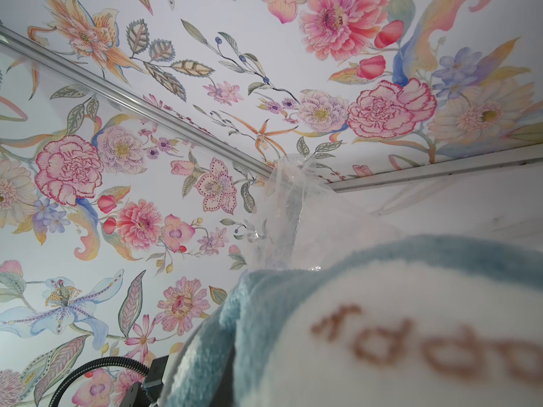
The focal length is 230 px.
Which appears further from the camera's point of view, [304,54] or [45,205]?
[45,205]

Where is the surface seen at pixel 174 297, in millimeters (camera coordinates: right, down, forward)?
(-288, 258, 665)

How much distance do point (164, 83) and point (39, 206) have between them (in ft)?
1.354

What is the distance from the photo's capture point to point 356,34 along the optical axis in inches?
12.30

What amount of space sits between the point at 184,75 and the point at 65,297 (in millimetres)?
578

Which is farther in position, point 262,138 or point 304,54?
point 262,138

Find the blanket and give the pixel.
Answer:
(398, 317)

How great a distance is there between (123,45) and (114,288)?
0.549 metres

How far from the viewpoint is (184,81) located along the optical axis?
1.642 ft

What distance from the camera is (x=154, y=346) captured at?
63.4cm

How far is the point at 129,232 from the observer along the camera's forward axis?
0.612 m

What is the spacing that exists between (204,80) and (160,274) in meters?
0.506

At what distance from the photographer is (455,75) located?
1.071 ft

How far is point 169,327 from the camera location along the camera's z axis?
0.656m

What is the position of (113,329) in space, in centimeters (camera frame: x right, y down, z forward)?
(-41.9, 30.9, 58.7)

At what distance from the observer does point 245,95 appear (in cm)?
48.8

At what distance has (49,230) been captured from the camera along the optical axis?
1.733ft

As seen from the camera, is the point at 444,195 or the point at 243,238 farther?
the point at 243,238
